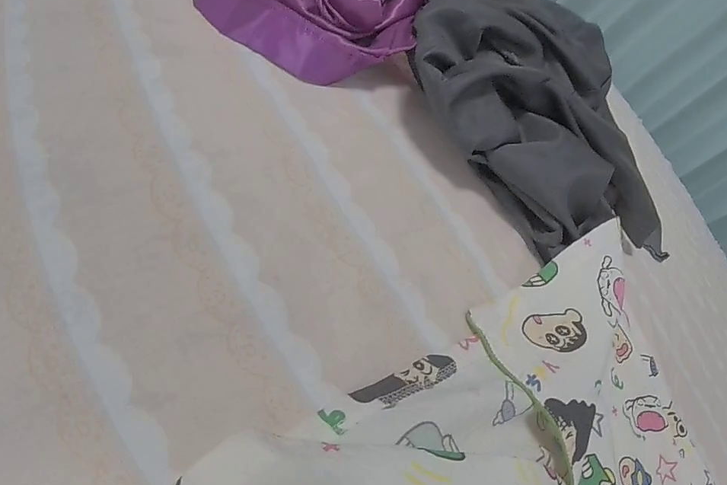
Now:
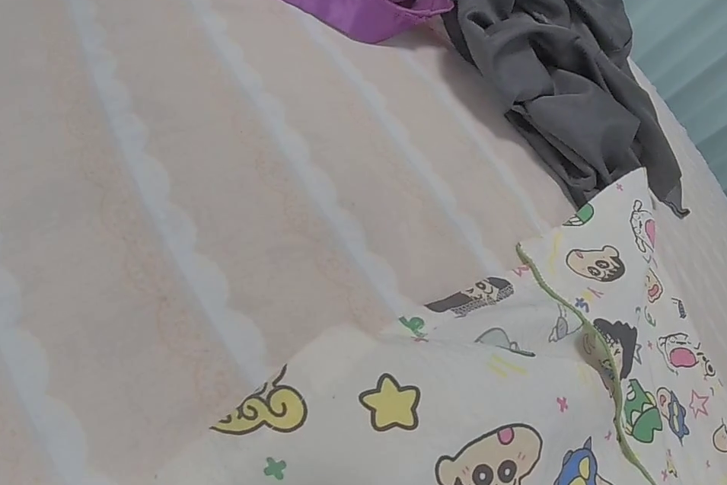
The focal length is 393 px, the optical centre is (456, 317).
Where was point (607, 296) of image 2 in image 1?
[563, 370]
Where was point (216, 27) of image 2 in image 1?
[150, 73]
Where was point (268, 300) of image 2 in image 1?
[173, 396]
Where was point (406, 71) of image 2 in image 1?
[359, 117]
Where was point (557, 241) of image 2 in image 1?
[513, 306]
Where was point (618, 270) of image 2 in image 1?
[579, 338]
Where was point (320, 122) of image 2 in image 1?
[250, 183]
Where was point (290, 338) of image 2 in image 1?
[195, 439]
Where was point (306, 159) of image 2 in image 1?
[228, 228]
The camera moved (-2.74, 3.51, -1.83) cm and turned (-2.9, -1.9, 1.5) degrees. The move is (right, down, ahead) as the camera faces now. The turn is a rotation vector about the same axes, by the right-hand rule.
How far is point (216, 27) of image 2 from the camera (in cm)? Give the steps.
Match in image 1: (150, 73)
Lens distortion: too large to triangulate
Estimated depth ≈ 18.8 cm
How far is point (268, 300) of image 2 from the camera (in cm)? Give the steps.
Match in image 1: (173, 396)
Lens distortion: too large to triangulate
Estimated depth ≈ 15.8 cm
